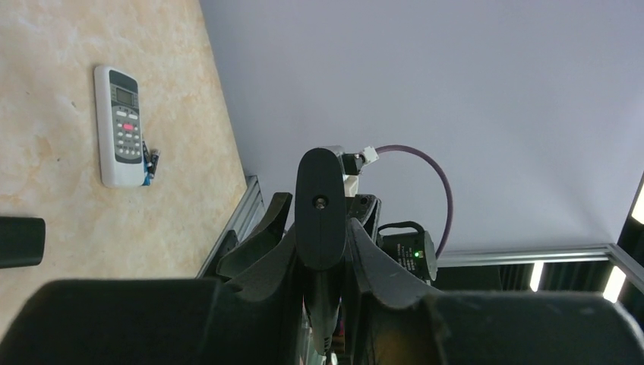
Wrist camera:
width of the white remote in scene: 5.1 cm.
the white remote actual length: 13.2 cm.
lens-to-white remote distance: 36.1 cm.
